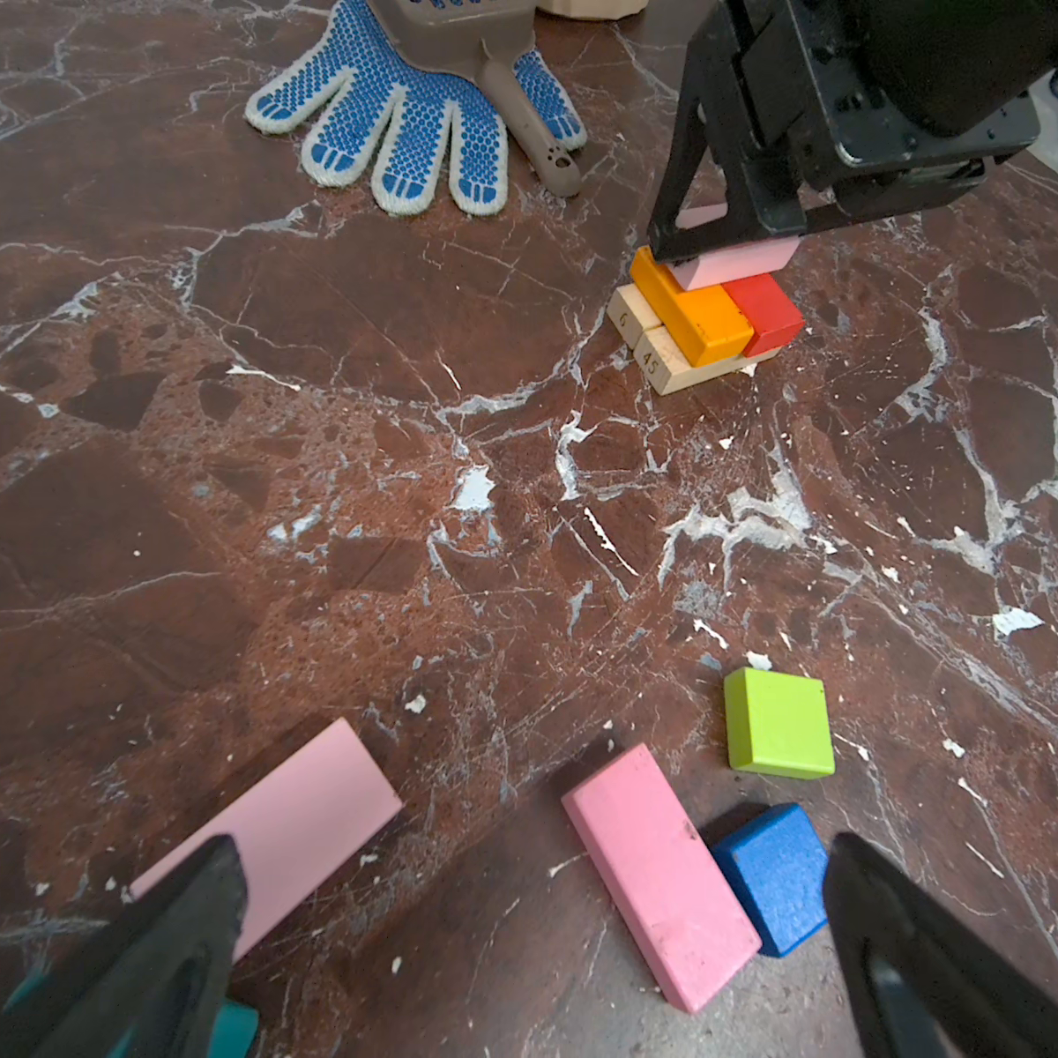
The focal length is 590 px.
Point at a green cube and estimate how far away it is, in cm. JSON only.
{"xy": [778, 722], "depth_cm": 20.1}
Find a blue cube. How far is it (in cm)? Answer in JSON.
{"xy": [775, 875], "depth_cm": 17.9}
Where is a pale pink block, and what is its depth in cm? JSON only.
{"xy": [295, 824], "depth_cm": 15.7}
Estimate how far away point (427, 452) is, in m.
0.231
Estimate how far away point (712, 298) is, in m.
0.263
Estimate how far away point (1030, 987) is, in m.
0.063
